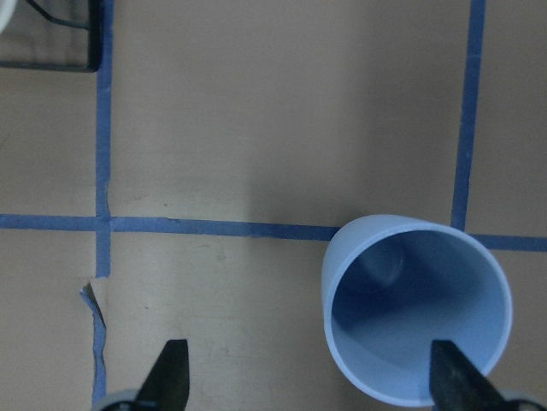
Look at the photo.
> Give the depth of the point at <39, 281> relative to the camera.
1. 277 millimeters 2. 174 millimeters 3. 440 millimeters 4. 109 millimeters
1
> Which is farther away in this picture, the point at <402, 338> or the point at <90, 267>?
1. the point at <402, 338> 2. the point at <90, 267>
2
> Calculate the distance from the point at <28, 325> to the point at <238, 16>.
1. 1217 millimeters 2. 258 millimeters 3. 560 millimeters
2
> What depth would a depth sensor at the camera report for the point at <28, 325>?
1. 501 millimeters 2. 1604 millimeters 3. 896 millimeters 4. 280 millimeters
4
